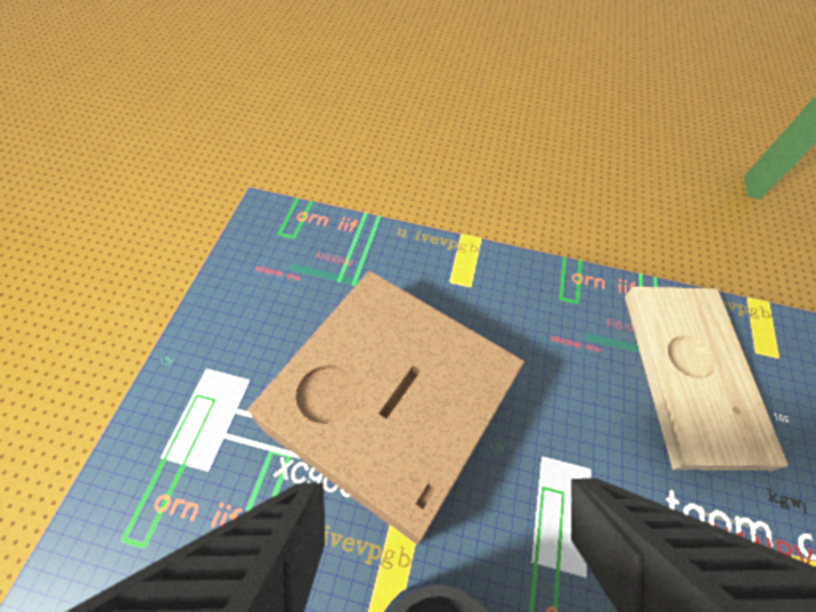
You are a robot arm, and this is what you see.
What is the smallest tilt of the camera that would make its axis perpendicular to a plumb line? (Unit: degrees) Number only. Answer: 59
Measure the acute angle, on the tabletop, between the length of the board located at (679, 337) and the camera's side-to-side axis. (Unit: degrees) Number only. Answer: 90
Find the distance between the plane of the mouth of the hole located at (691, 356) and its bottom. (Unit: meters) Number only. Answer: 0.01
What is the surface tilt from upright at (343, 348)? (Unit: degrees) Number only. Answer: 90
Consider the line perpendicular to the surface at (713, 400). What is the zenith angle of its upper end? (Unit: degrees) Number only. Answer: 0
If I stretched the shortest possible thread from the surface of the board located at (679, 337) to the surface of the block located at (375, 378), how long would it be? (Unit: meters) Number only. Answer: 0.10
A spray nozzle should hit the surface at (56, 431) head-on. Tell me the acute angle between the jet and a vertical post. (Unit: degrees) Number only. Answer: 0
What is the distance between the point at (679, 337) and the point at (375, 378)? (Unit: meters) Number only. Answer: 0.22
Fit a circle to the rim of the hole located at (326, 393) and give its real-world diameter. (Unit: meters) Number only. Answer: 0.03
